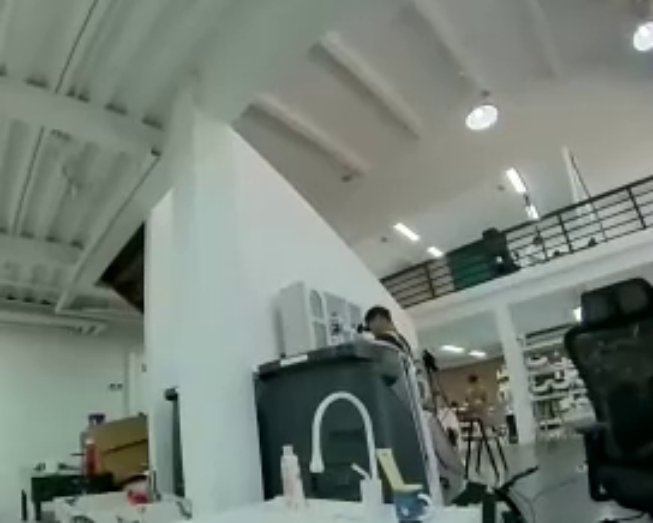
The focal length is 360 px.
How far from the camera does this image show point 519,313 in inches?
225.27

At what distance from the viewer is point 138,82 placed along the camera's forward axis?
1.812 meters

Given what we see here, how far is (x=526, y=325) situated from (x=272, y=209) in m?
4.854

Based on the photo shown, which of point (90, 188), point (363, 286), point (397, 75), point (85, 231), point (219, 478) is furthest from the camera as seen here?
point (397, 75)

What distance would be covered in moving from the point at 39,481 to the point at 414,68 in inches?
267.20

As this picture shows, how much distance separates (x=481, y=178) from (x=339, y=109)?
2.610 meters

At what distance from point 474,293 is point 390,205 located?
7.356ft

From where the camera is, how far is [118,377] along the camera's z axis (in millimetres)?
4006

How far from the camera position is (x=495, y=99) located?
616.1cm

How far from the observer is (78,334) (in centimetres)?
387.0

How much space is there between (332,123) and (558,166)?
147.30 inches

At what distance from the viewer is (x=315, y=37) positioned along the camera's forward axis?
1.571 meters

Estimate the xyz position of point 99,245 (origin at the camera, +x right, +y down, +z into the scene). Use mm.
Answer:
(-1820, -204, 2645)

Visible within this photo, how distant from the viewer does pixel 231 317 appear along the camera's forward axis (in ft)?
4.696

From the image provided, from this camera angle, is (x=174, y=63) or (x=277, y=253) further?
(x=277, y=253)

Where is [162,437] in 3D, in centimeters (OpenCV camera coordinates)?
(-93.4, 99.0, 175.8)

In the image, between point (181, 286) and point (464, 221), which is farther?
point (464, 221)

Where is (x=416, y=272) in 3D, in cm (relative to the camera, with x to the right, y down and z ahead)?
(166.2, 17.0, 683.8)

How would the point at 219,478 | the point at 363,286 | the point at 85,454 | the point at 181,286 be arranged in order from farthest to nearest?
the point at 363,286, the point at 85,454, the point at 181,286, the point at 219,478

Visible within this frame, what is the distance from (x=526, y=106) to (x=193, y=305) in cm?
648.2

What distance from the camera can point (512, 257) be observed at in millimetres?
5946

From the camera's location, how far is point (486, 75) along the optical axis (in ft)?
18.801

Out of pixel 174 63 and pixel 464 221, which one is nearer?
pixel 174 63
